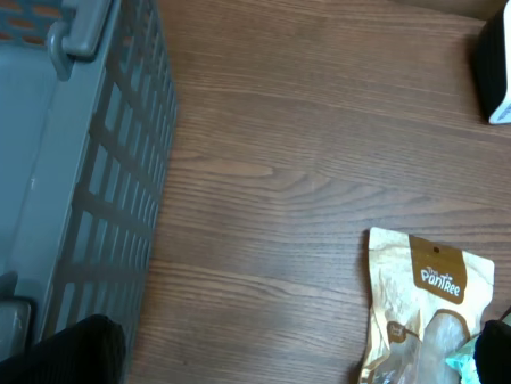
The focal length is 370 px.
Robot, how far are your fingertips from the grey basket @ [30, 127] in millimetres? Digits only.
436
